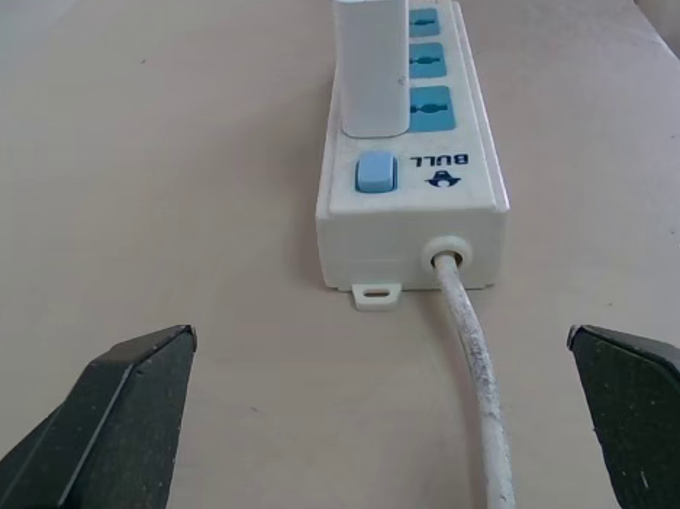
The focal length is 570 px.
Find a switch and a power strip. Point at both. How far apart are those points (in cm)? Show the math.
Switch: at (376, 171), depth ≈ 17.3 cm
Power strip: at (405, 199), depth ≈ 16.7 cm
Gap across the image ≈ 1.2 cm
Depth gap = 17.3 - 16.7 = 0.6 cm
Total distance = √(gap across the image² + depth gap²) = √(1.2² + 0.6²) = 1.3 cm
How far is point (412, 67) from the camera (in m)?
0.220
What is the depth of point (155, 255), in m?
0.213
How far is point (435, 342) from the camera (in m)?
0.170
